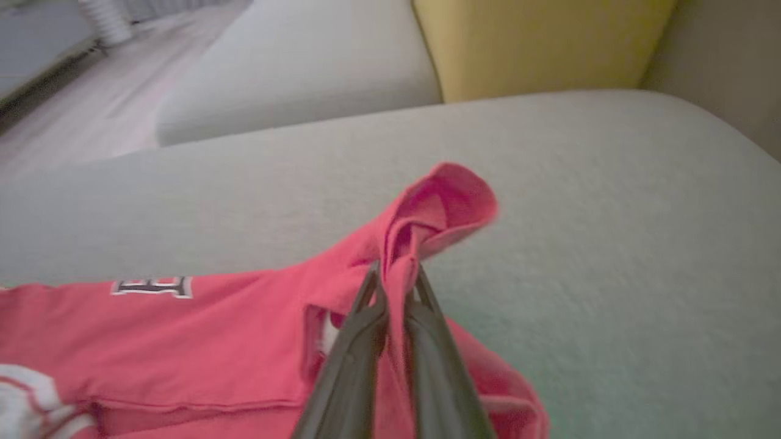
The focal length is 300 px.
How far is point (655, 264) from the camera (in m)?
0.198
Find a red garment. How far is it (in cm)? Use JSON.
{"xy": [177, 357], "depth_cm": 18.8}
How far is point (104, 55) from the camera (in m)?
2.324
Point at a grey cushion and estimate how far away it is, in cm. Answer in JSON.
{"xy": [315, 60], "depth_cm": 55.6}
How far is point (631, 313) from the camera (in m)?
0.182
